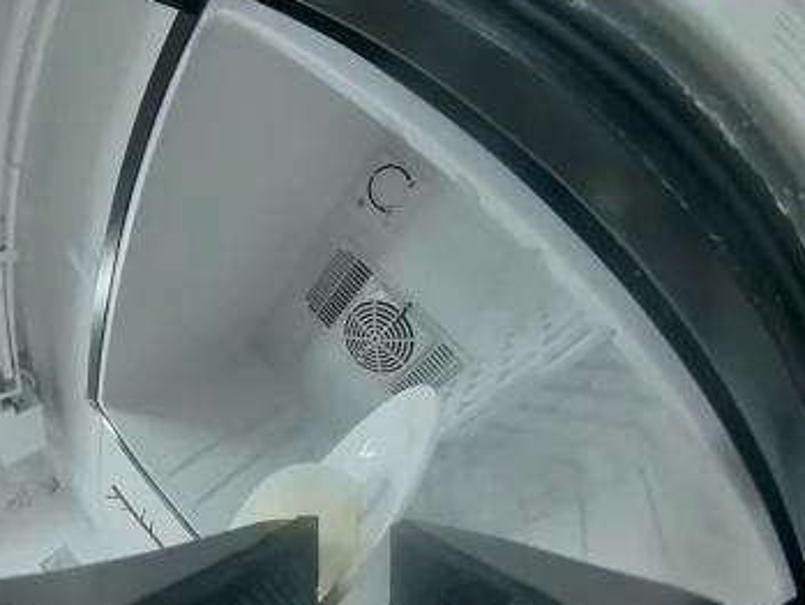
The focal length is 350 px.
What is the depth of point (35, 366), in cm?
242.5
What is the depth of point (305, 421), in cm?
45.8
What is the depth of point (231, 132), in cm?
19.3
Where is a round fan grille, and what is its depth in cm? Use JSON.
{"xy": [379, 333], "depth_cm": 36.8}
